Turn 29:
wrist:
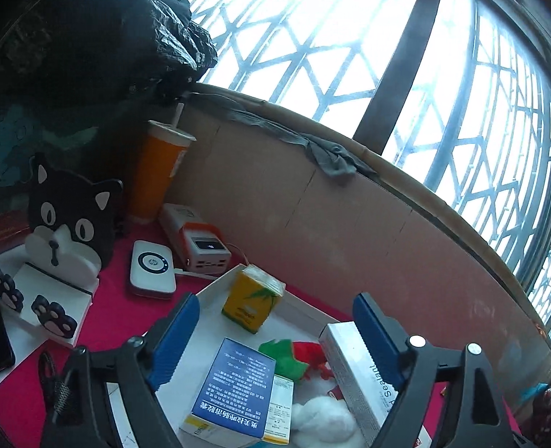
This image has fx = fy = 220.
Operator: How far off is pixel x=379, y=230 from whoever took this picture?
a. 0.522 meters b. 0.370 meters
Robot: b. 0.370 meters
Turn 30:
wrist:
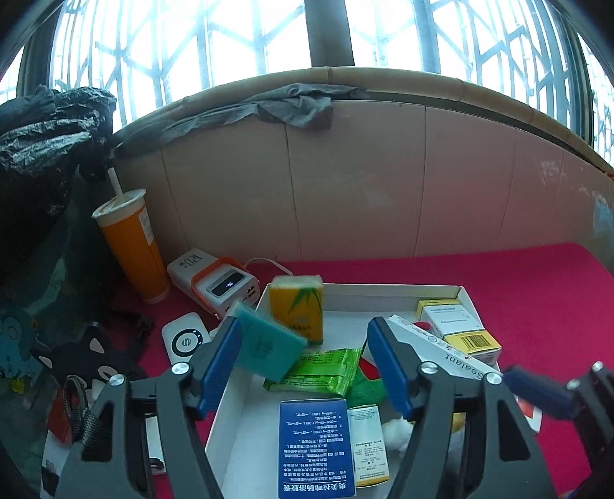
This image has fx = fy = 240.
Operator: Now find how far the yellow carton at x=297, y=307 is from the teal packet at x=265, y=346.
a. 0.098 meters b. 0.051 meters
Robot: b. 0.051 meters
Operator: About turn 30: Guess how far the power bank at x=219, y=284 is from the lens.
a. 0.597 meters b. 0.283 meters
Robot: b. 0.283 meters
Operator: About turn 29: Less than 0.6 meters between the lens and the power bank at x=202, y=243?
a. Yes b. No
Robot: a. Yes
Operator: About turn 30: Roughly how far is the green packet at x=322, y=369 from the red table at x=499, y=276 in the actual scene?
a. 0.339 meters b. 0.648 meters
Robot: a. 0.339 meters
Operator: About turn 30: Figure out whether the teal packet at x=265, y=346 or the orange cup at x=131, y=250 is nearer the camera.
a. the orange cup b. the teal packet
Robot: b. the teal packet
